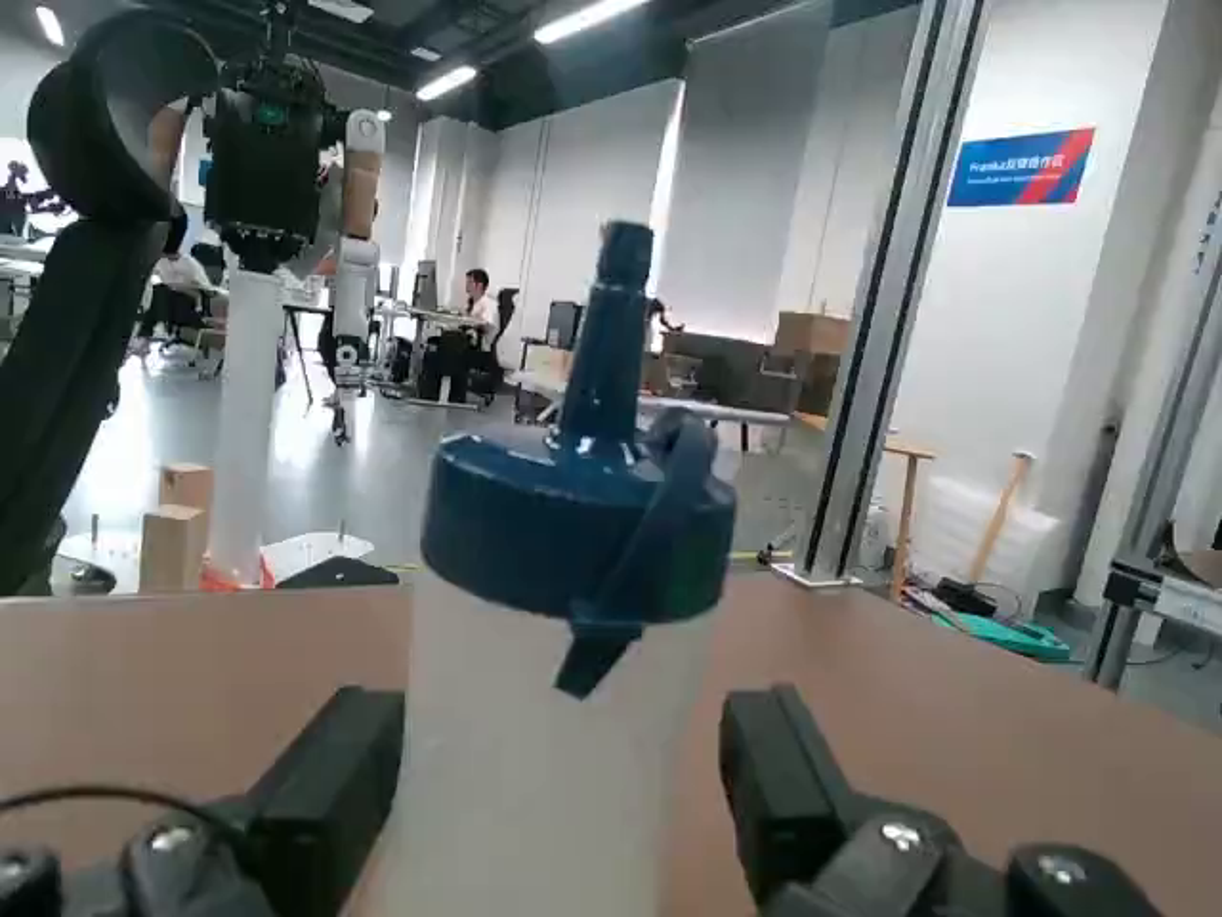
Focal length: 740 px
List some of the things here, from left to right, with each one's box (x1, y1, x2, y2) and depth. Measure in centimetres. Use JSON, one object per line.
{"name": "black office chair", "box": [0, 10, 218, 594], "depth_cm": 63.1}
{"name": "white desk", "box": [0, 256, 44, 317], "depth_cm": 362.2}
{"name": "cardboard box", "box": [139, 504, 208, 594], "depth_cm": 158.2}
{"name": "cardboard box", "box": [158, 464, 214, 512], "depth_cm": 189.2}
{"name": "white desk", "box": [393, 306, 481, 407], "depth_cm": 604.2}
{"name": "black computer monitor", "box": [412, 260, 437, 311], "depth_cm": 623.1}
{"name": "black office chair", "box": [468, 288, 519, 407], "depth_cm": 630.2}
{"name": "white desk", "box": [510, 371, 792, 443], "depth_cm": 237.6}
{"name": "cardboard box", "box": [525, 346, 573, 380], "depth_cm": 238.2}
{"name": "black computer monitor", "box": [544, 302, 584, 350], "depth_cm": 240.4}
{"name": "cardboard box", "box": [773, 311, 852, 355], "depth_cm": 288.8}
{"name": "wooden stool", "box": [796, 413, 936, 602], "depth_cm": 241.0}
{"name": "teal plastic tray", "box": [934, 613, 1071, 663], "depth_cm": 280.8}
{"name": "blue and red sign", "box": [949, 128, 1094, 206], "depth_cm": 311.4}

